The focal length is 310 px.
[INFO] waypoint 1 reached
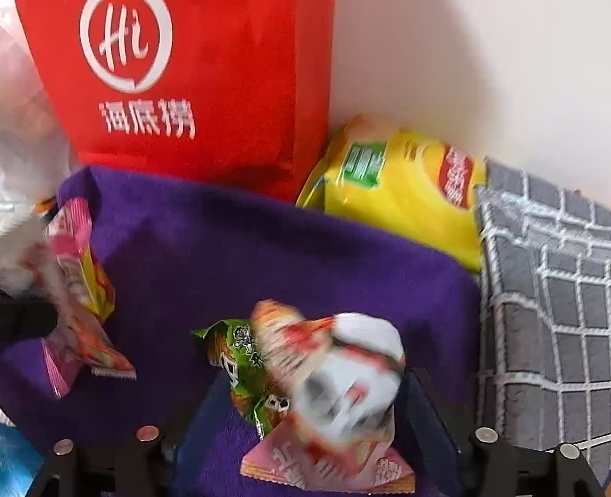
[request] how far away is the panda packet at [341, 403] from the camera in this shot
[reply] Approximately 96 millimetres.
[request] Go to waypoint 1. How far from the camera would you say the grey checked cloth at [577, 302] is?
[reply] Estimated at 165 millimetres.
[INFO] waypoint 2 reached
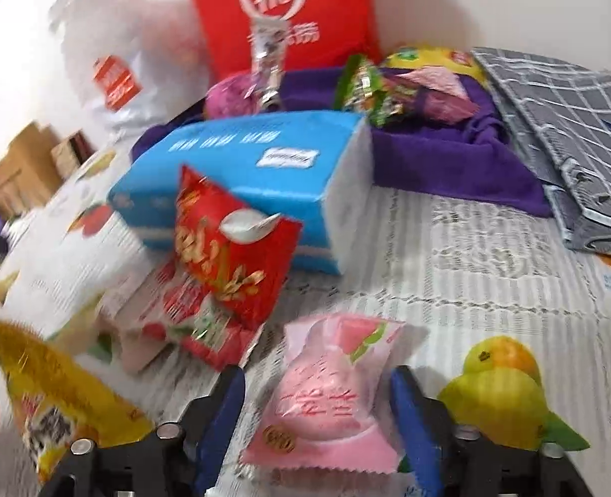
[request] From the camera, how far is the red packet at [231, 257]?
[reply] Its depth is about 116 millimetres.
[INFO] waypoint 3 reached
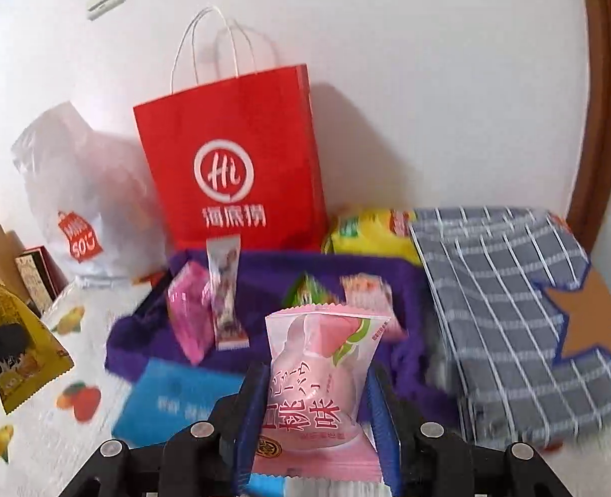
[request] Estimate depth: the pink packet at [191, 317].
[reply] Somewhere near 316 millimetres.
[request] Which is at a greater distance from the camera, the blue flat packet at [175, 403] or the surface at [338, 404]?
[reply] The blue flat packet at [175, 403] sits farther back.
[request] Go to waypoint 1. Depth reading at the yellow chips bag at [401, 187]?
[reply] Close to 207 millimetres.
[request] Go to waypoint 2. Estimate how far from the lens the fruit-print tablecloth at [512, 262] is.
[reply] 143 millimetres or so.
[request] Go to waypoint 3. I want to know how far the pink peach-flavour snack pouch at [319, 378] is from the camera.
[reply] 91 millimetres or so.
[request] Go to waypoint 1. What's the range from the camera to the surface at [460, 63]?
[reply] Approximately 193 millimetres.
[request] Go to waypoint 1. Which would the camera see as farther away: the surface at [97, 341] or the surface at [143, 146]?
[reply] The surface at [143, 146], by depth.
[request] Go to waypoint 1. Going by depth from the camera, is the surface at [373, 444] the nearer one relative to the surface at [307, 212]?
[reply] yep
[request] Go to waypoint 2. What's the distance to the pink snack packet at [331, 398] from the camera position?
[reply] 90 millimetres from the camera.
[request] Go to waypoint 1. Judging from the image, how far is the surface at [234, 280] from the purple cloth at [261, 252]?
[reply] Around 27 millimetres, point to point.
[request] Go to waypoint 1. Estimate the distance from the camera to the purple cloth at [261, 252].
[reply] It's 210 millimetres away.
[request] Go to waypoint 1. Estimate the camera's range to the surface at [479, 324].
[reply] Close to 171 millimetres.
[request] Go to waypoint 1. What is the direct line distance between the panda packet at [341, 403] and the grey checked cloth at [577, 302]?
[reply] Roughly 208 millimetres.
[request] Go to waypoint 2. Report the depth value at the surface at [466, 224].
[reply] 169 millimetres.
